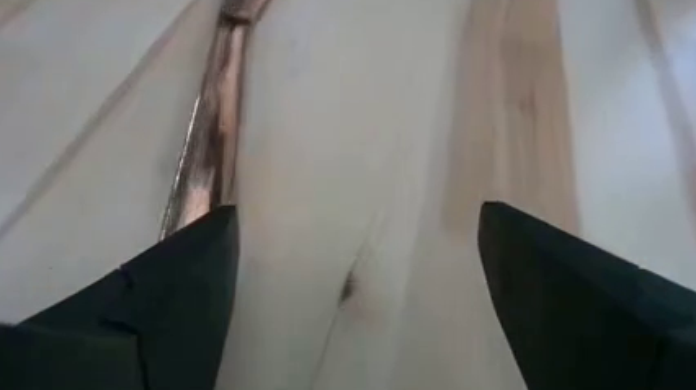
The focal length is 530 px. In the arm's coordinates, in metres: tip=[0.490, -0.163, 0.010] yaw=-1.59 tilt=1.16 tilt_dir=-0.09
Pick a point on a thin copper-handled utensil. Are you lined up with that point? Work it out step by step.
Thin copper-handled utensil: pixel (203, 183)
Spot straight below the gripper: (346, 279)
Error right in the image ≈ -0.036 m
Error up in the image ≈ 0.022 m
Image right, in the arm's axes = (cos(yaw), sin(yaw)) = (cos(-1.59), sin(-1.59)) = (-0.019, -1.000)
Image up, in the arm's axes = (-sin(yaw), cos(yaw)) = (1.000, -0.019)
Move = error right × image right + error up × image up = -0.036 × (-0.019, -1.000) + 0.022 × (1.000, -0.019) = (0.023, 0.036) m
Target = tip + move = (0.490, -0.163) + (0.023, 0.036) = (0.513, -0.127) m
Distance to move = √(0.023² + 0.036²) = 0.043 m
Lined up (within 0.02 m)? 0.043 ≥ 0.02, so no
